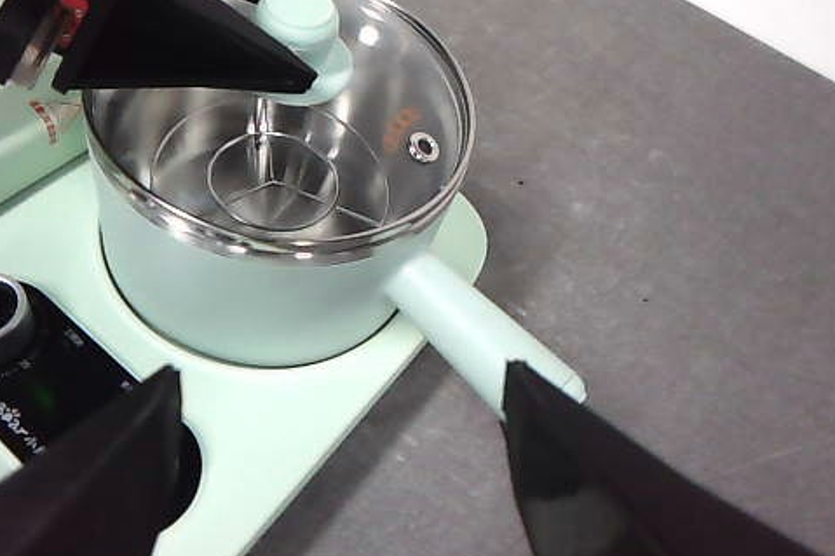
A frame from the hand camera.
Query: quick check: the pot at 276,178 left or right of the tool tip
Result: Left.
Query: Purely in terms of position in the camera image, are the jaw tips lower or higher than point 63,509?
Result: Higher.
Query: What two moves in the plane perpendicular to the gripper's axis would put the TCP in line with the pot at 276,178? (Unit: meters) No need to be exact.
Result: Left: 0.03 meters and down: 0.04 meters.
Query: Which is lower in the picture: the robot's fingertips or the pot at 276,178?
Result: The robot's fingertips.
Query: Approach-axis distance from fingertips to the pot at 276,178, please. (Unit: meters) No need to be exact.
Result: 0.22 meters.
